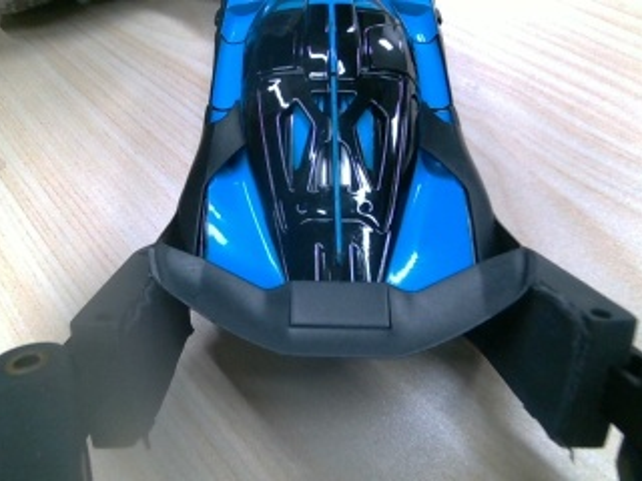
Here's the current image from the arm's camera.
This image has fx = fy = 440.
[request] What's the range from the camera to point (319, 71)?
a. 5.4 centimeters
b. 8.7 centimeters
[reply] b. 8.7 centimeters
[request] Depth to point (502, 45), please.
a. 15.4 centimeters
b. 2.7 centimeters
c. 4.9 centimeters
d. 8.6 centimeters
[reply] a. 15.4 centimeters
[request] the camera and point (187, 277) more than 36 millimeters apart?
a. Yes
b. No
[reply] a. Yes
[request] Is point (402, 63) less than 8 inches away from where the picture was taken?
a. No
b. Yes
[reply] b. Yes
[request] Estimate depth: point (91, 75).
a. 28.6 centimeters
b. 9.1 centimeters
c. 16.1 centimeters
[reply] c. 16.1 centimeters
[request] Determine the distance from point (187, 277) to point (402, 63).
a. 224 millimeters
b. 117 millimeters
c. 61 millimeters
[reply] c. 61 millimeters
